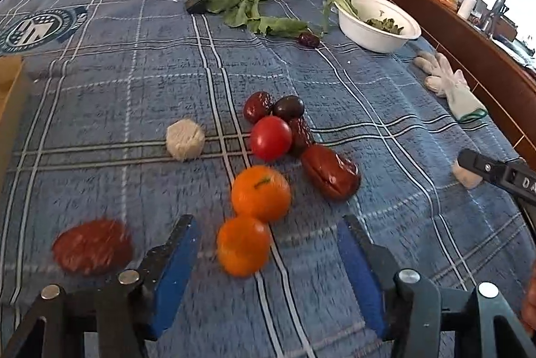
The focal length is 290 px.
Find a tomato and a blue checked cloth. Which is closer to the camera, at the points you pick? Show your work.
Tomato: pixel (269, 134), depth ≈ 19.6 cm
Blue checked cloth: pixel (277, 352), depth ≈ 11.7 cm
Depths: 11.7 < 19.6
Closer to the camera: blue checked cloth
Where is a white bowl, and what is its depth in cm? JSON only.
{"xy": [369, 7], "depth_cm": 43.6}
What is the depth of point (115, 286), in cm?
6.7
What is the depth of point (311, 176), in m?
0.193
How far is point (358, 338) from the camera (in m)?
0.128
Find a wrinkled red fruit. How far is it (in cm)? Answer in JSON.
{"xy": [97, 247], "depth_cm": 11.4}
